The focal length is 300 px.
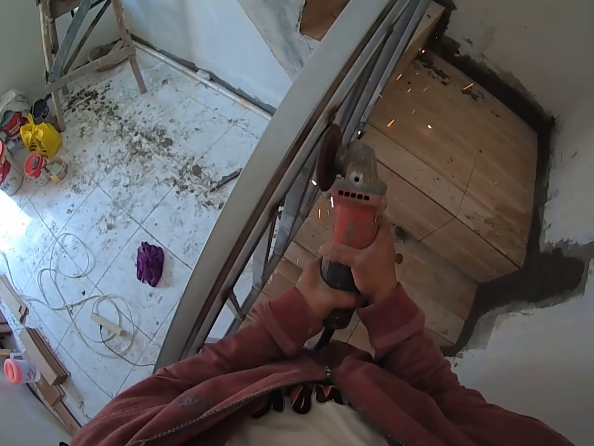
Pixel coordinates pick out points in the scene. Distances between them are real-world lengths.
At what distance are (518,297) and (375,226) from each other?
71.9 cm

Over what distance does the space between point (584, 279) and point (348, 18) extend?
794 mm

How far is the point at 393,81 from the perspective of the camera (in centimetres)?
97.7

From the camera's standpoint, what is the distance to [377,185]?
353mm

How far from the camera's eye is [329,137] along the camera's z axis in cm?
37.1

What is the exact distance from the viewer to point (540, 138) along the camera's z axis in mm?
1045

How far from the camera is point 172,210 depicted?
182.2 cm

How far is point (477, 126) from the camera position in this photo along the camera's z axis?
3.199ft

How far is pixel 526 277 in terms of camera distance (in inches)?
29.18

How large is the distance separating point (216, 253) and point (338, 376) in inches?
7.18

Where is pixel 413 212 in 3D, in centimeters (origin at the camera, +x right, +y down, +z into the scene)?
(37.8, -3.2, 93.1)

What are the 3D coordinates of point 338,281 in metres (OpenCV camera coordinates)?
(0.051, 0.073, 0.373)

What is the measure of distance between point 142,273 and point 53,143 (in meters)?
1.440

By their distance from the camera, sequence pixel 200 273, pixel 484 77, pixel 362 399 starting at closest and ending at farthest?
pixel 362 399, pixel 200 273, pixel 484 77

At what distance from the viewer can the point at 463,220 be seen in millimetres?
818

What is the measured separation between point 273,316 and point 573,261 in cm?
79.6

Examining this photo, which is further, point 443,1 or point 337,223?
point 443,1

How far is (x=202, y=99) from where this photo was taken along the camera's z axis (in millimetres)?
2241

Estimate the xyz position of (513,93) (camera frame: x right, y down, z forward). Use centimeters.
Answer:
(99.3, -59.4, 104.0)

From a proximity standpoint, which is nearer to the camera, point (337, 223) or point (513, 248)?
point (337, 223)

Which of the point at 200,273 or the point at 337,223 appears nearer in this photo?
the point at 200,273

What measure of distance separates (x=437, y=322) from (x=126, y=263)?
1708 mm

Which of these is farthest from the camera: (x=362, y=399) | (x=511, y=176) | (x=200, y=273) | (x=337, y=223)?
(x=511, y=176)
